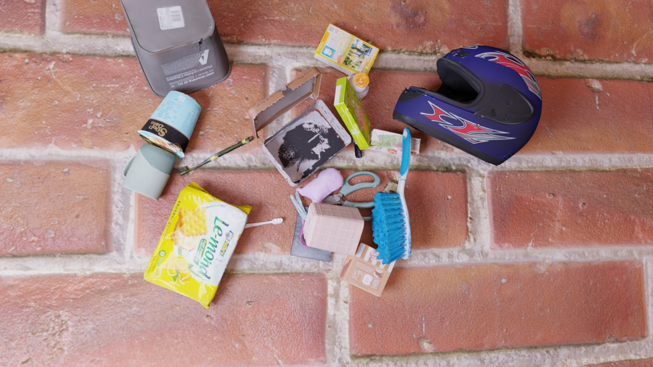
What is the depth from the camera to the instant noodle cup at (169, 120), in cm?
103.9
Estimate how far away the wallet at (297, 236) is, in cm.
110.5
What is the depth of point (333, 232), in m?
0.993
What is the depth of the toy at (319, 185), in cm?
110.4
